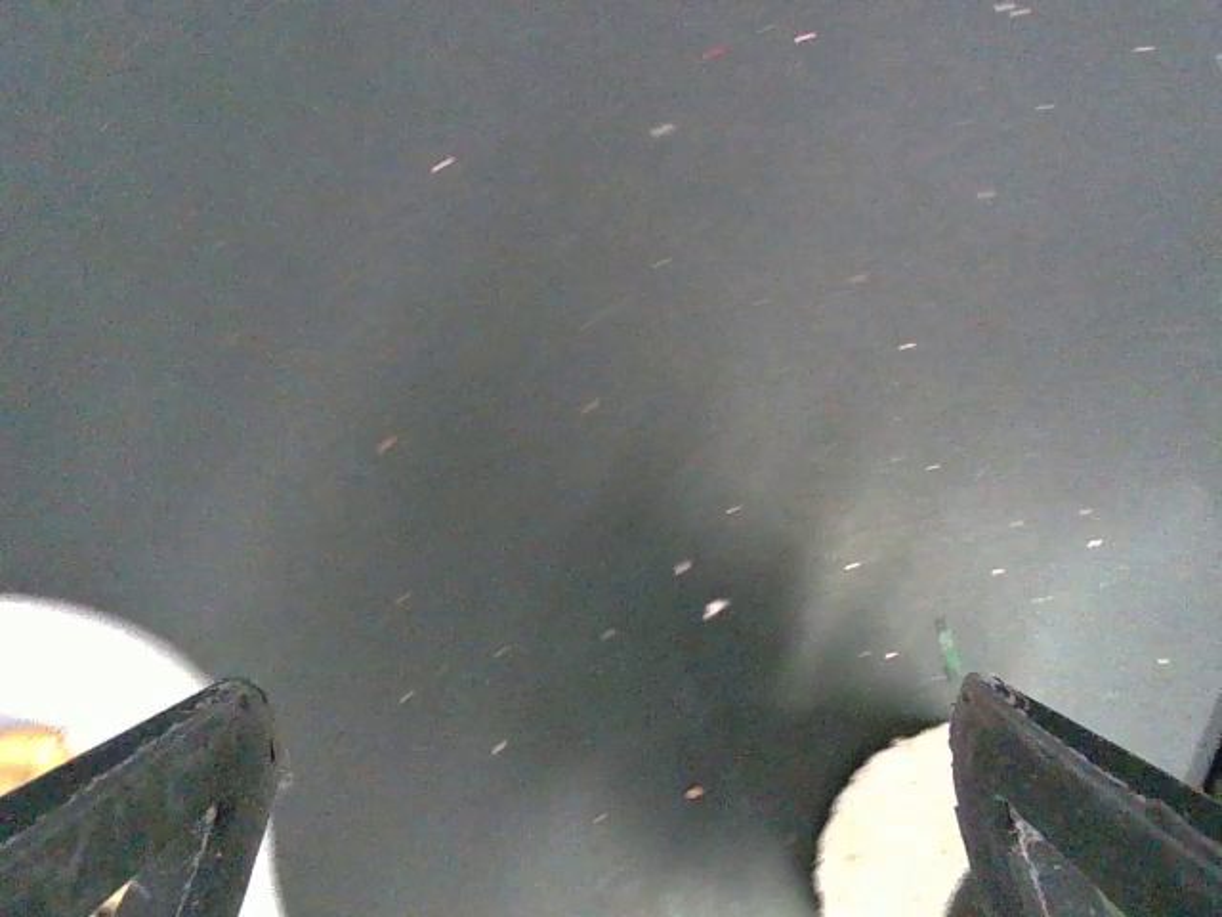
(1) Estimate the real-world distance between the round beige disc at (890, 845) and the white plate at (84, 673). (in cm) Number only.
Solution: 23.4
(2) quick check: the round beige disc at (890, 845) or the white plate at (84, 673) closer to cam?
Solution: white plate
